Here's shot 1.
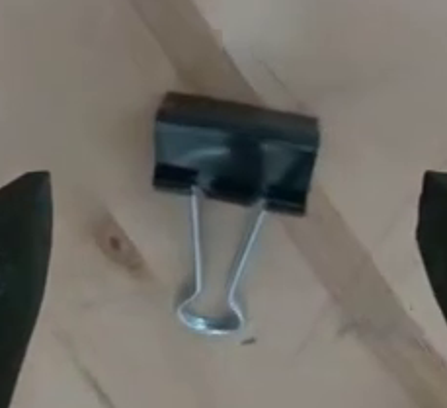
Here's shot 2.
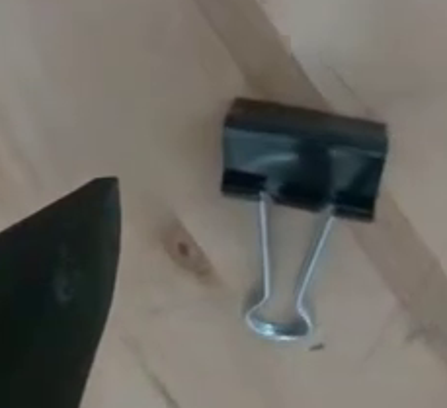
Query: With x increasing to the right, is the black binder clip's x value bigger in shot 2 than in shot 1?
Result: yes
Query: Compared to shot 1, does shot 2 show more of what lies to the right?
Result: no
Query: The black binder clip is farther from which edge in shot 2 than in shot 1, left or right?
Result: left
